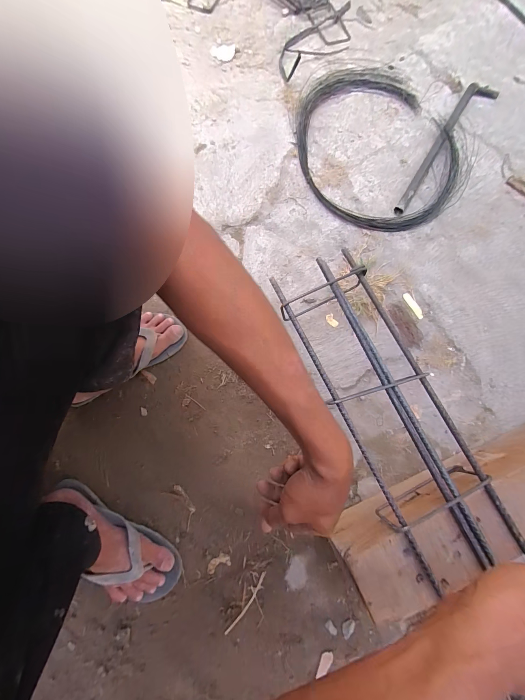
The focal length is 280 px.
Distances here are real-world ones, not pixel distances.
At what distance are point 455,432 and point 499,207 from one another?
0.604 m

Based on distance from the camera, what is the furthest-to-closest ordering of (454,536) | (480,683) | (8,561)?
(454,536)
(8,561)
(480,683)

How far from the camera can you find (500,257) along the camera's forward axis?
2.018 feet

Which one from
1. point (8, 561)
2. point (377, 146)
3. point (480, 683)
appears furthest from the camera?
point (377, 146)

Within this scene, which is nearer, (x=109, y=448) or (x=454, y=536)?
(x=454, y=536)

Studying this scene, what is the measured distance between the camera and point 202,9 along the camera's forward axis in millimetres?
786

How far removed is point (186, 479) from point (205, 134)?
2.544ft

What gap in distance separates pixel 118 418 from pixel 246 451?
10.43 inches

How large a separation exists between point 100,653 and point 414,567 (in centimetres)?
53.5

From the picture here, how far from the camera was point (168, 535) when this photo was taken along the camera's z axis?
1.643 feet

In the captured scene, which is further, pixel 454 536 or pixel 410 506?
pixel 410 506

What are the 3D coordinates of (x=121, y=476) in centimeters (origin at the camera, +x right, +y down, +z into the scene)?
(-26.9, 24.1, 53.0)

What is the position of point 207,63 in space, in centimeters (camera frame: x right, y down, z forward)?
(-14.5, -75.4, 73.0)

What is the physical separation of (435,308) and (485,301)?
0.109m

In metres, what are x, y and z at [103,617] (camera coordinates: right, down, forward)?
(-0.273, 0.460, 0.478)

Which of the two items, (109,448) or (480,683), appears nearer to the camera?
(480,683)

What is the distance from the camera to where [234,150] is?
66.4cm

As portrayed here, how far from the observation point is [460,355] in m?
0.563

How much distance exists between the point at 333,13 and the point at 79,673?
1603 millimetres

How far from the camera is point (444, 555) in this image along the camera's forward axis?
0.337 meters

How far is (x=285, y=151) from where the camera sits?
2.166 ft

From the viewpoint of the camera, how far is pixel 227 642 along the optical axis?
1.521ft

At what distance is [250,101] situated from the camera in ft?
2.270
